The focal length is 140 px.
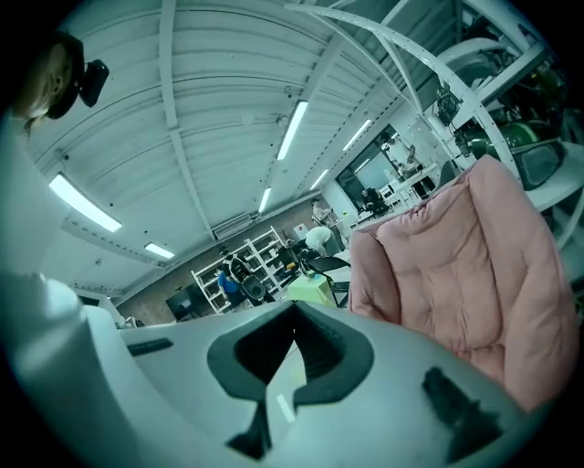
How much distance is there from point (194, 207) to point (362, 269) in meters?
3.579

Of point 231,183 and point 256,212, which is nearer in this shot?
point 231,183

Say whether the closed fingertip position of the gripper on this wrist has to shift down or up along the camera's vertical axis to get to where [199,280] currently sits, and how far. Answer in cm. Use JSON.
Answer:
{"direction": "down", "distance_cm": 143.1}

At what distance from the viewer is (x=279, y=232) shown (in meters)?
5.257

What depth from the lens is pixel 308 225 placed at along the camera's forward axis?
573.0 centimetres

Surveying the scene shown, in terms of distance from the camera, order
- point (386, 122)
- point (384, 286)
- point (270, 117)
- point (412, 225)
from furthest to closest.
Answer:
1. point (386, 122)
2. point (270, 117)
3. point (384, 286)
4. point (412, 225)

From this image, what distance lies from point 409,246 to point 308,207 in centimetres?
573.3

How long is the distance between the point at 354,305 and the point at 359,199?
530.8 centimetres

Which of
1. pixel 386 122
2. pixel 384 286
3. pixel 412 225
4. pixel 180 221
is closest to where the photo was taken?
pixel 412 225

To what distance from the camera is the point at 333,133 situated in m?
3.473

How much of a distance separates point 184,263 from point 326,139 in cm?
612.4

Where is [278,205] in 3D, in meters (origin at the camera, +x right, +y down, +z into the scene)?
(-0.632, -1.123, 5.412)

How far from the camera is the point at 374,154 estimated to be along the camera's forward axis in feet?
14.190

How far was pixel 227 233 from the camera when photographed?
4.647 metres

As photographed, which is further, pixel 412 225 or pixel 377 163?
pixel 377 163

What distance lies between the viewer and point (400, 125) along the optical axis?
3.156 meters

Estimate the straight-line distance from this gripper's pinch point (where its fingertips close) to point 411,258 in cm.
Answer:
53.0

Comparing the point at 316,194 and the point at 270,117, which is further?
the point at 316,194

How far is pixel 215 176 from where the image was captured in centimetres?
248.0

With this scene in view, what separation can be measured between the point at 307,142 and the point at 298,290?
138.46 inches

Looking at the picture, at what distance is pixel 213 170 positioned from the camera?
2.297 meters

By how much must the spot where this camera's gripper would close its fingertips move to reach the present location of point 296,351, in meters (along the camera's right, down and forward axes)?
(0.023, 1.254, 1.150)

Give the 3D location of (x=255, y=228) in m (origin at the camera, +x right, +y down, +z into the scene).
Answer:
(-1.494, -0.166, 5.088)

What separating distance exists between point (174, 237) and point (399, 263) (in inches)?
181.72

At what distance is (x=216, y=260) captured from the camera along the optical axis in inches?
171.71

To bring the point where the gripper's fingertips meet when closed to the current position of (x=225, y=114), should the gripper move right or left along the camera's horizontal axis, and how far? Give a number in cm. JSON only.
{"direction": "left", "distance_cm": 95.3}

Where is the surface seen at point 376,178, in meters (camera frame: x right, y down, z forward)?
(3.053, -2.042, 4.526)
